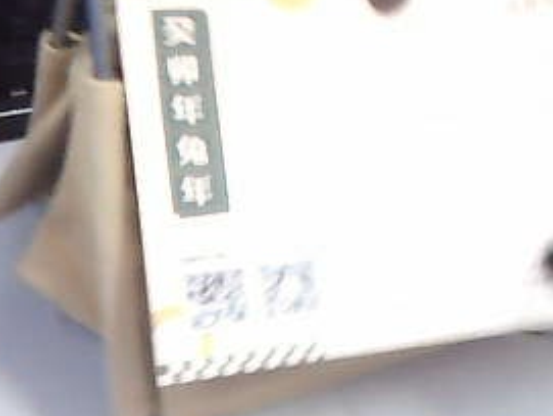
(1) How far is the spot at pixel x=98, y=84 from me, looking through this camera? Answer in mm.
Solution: 247
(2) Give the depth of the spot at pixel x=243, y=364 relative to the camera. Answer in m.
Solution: 0.260
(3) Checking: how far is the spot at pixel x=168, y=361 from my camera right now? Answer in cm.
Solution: 25.7
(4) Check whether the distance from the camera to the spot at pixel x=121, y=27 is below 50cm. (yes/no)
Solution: Yes.
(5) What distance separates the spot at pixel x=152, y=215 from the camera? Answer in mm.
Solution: 252
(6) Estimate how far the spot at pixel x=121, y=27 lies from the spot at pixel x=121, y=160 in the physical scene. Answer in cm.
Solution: 3.5
